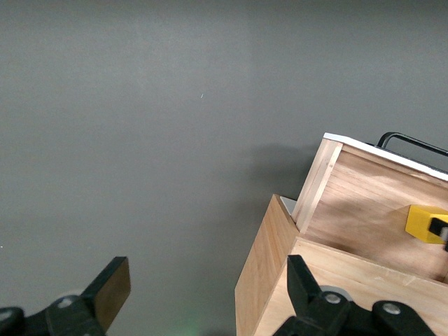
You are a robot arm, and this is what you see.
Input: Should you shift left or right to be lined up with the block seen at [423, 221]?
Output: right
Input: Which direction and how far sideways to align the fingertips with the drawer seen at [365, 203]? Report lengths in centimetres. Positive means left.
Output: -24.4
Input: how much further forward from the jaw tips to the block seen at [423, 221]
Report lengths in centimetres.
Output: 25.6
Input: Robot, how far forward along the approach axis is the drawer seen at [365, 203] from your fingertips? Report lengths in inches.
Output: 11.5
